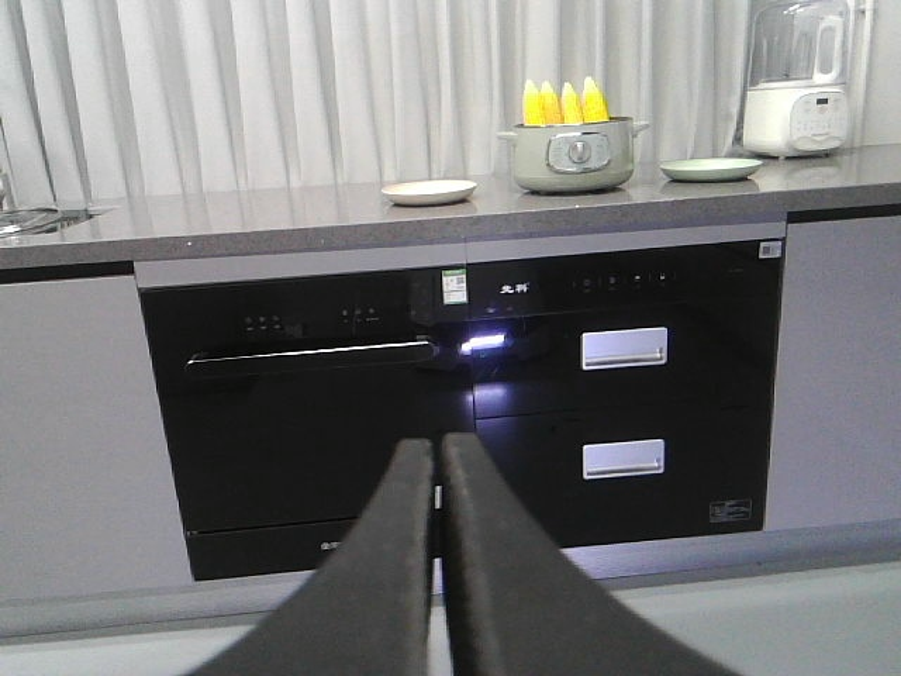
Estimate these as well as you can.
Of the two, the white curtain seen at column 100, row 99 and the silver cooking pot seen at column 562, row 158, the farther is the white curtain.
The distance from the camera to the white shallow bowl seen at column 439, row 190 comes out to 58.4 inches.
